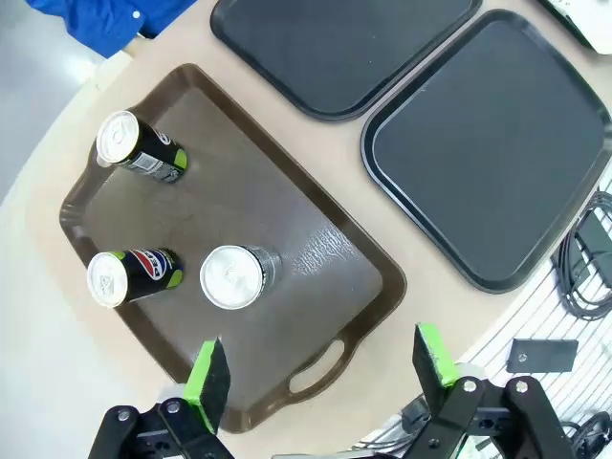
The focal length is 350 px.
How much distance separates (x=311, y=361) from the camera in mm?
380

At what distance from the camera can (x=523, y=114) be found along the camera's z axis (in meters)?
0.361

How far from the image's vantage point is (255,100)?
0.394 meters

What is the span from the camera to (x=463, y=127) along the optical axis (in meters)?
0.369

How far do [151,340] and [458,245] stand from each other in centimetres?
38.4

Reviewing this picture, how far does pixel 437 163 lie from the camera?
0.371 metres

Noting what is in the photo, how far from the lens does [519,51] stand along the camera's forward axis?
1.183 ft

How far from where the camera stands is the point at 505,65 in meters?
0.363

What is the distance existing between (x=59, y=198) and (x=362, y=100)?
0.444m

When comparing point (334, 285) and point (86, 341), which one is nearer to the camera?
point (334, 285)

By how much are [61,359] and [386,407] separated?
48.1cm

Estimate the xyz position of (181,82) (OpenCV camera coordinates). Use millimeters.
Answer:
(-159, -193, 395)

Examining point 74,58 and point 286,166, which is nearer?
point 286,166

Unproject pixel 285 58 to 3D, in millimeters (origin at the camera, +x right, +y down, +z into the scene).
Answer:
(-25, -216, 390)

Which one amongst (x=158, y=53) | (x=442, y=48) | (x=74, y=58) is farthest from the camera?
(x=74, y=58)

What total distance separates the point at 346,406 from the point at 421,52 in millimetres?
443

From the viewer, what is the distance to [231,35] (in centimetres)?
39.7

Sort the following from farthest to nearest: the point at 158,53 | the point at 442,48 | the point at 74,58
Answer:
1. the point at 74,58
2. the point at 158,53
3. the point at 442,48

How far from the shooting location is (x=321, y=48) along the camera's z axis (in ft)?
1.265

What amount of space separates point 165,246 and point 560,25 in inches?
25.88

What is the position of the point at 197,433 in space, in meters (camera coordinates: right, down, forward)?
(-0.033, 0.061, 0.091)

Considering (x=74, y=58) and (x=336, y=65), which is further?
(x=74, y=58)

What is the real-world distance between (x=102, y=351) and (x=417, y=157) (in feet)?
1.593
